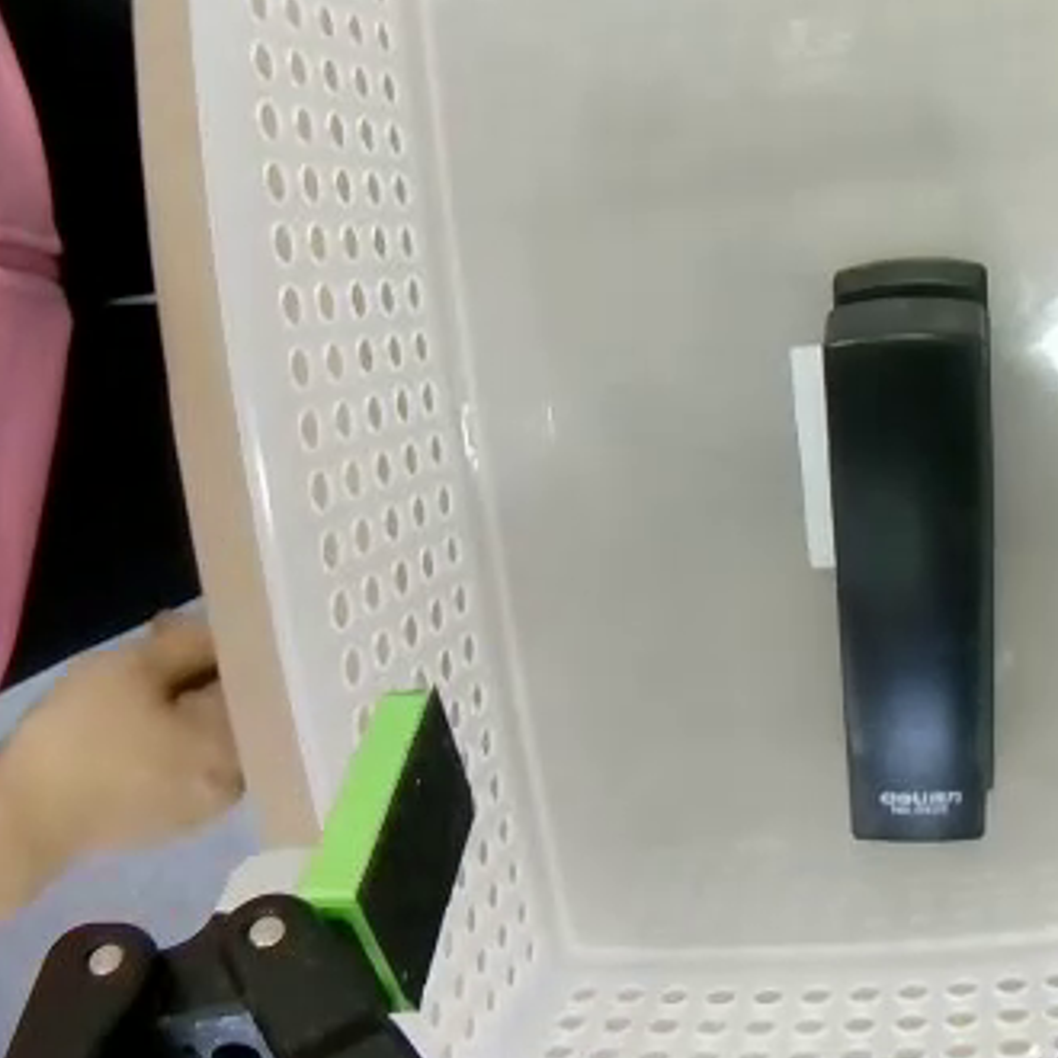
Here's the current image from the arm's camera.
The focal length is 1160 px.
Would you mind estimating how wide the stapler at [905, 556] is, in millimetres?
My estimate is 28mm.
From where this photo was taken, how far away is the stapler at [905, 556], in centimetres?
Maybe 20.3cm.
